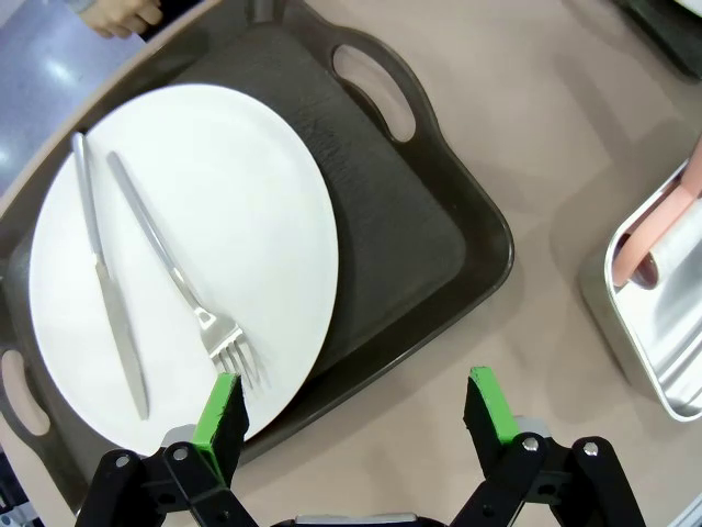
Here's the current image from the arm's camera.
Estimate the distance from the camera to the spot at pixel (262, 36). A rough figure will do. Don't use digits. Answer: twenty-six centimetres
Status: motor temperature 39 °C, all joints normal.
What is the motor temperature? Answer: The motor temperature is 39 °C.
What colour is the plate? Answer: White
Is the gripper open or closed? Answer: Open
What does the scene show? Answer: A round plate with a knife and a fork on it sits in a dark tray with handles, on a beige surface. To the right is a shiny metal container with a pink-handled utensil in it. Two gripper fingers reach in from the bottom, and part of a person's hand shows at the top left.
